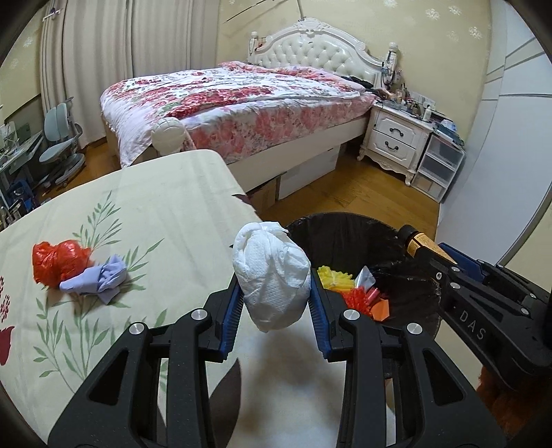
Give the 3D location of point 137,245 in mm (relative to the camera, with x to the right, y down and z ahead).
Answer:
(-140, 23, 180)

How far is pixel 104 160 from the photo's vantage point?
1.573 m

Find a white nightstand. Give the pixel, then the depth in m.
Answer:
(397,138), 1.419 m

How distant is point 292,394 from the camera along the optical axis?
10.9 cm

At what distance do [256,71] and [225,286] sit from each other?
2.171 m

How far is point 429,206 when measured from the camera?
1.392 meters

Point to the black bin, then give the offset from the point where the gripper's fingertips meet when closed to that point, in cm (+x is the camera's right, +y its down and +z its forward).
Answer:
(348, 227), offset (12.4, -2.6, 22.1)

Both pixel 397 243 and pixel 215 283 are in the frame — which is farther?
pixel 397 243

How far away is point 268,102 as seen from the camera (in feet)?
2.383

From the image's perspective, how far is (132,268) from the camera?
161mm

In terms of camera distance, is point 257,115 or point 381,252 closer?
point 381,252

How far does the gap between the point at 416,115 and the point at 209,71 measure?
2.023m

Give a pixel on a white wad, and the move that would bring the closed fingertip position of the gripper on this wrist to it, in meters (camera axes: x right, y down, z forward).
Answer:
[271,276], offset (-0.002, -0.012, -0.042)

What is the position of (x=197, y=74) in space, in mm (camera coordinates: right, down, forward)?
(-772, -1444, 1606)

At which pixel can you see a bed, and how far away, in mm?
(242, 100), 663 mm

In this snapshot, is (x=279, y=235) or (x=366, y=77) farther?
(x=366, y=77)

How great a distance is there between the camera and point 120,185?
0.814 ft

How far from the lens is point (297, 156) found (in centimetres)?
104.5

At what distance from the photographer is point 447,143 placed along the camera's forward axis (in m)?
1.163

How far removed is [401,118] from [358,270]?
154.1cm

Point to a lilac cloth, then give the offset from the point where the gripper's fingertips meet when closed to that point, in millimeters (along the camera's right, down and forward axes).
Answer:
(100, 281), offset (-148, 15, -2)

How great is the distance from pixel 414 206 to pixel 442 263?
1560 mm

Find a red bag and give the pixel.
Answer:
[57,260]
